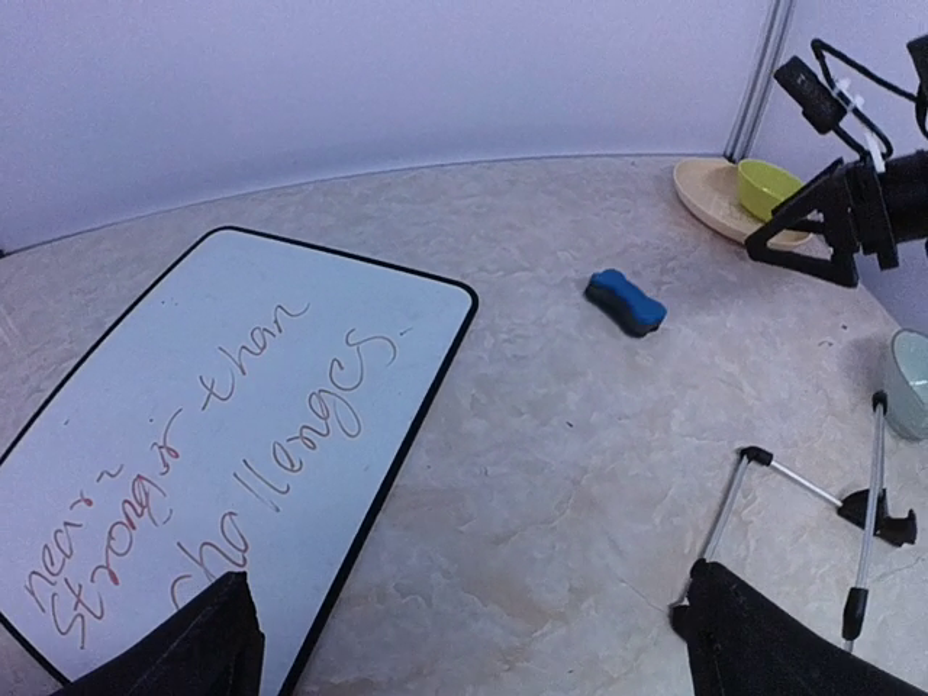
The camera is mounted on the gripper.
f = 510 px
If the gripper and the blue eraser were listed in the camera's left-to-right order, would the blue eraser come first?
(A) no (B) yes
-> A
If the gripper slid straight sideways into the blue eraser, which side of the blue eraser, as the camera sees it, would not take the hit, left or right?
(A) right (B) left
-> A
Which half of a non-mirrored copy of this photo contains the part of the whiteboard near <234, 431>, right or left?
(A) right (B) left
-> B
